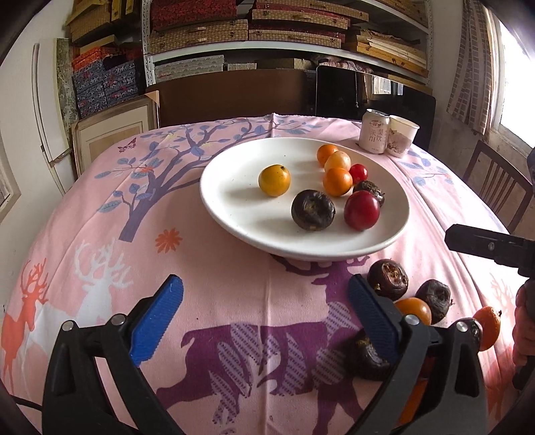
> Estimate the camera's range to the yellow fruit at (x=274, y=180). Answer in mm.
about 227 millimetres
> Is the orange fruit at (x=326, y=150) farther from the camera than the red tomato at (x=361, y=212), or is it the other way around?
the orange fruit
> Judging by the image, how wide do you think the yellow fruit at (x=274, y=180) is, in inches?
about 1.4 inches
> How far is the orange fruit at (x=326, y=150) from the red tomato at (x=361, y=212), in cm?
about 14.3 centimetres
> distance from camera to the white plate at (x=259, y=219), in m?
about 0.218 metres
